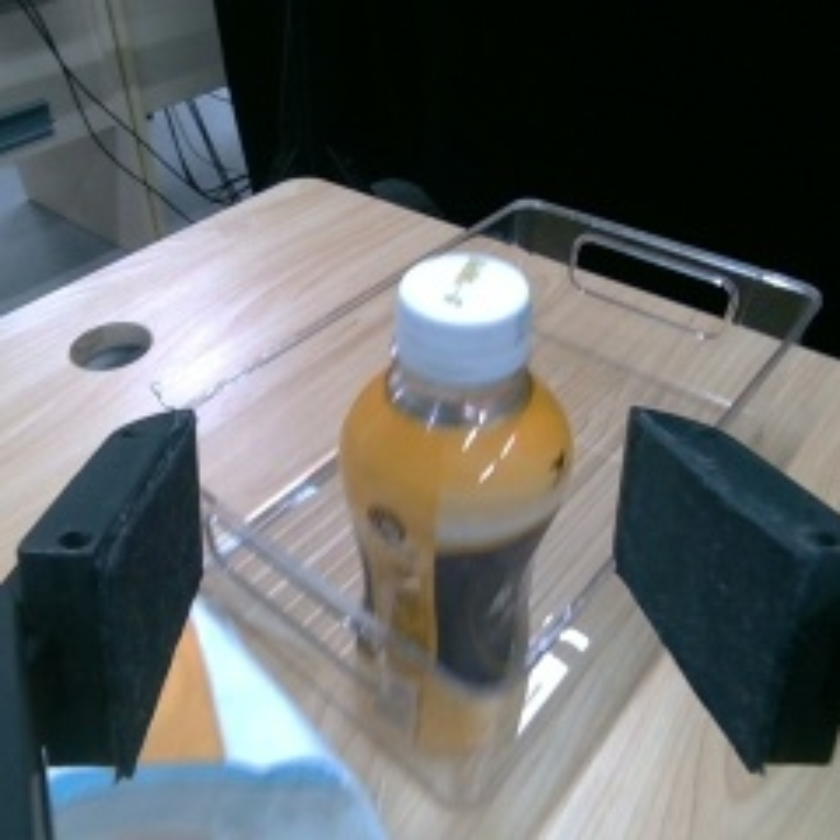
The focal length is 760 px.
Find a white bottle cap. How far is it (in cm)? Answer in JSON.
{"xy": [463, 316], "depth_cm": 16.0}
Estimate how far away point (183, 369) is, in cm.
43.6
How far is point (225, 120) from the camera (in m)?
1.832
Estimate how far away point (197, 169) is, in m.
1.810
